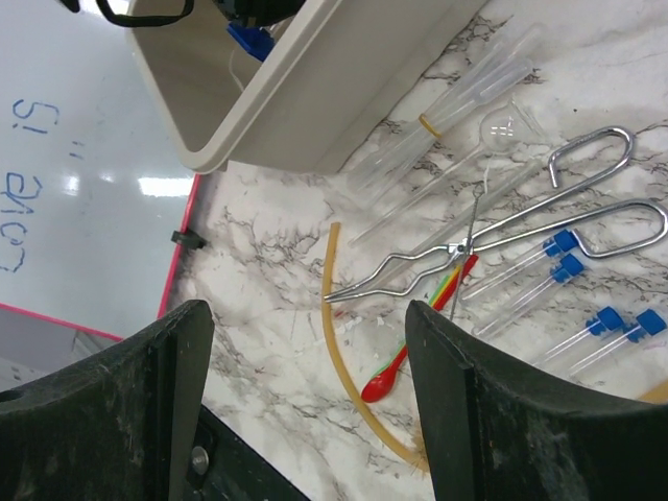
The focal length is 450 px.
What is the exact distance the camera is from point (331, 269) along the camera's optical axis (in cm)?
40.6

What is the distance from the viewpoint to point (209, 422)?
496mm

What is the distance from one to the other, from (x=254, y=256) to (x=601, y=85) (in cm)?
33.3

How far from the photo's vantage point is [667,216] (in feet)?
0.834

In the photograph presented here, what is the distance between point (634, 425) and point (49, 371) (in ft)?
2.783

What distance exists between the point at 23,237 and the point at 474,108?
499 millimetres

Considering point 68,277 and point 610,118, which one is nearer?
point 610,118

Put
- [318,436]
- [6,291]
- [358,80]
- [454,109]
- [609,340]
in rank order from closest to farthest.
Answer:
[609,340] < [358,80] < [454,109] < [318,436] < [6,291]

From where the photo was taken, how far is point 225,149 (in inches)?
11.43

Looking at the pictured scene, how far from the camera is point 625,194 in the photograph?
0.272 metres

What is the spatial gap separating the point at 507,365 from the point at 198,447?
1.587 feet

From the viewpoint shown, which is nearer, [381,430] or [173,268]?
[381,430]

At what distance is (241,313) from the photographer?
1.570 feet

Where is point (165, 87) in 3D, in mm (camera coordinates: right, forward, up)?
(-132, 350, 128)

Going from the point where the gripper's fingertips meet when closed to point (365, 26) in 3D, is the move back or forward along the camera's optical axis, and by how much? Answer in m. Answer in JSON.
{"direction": "forward", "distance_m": 0.130}

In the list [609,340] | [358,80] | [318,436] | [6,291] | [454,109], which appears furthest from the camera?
[6,291]

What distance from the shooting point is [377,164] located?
0.386 meters

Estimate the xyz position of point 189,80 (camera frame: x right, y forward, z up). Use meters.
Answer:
(-0.124, 0.384, 0.145)

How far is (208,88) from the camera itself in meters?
0.398

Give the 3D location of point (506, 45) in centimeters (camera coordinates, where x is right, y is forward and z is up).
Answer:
(12.3, 32.5, 14.7)

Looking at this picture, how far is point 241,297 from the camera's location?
0.481 m

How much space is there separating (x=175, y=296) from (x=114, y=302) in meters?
0.071

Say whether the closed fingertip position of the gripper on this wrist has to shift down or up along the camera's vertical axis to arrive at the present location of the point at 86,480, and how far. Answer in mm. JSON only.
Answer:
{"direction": "down", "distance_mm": 17}

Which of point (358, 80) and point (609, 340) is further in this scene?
point (358, 80)

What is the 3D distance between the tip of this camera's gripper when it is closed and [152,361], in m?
0.060

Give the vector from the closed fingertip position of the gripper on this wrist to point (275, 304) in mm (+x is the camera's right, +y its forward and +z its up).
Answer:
(-50, 299, -33)

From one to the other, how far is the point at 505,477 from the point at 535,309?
0.826ft
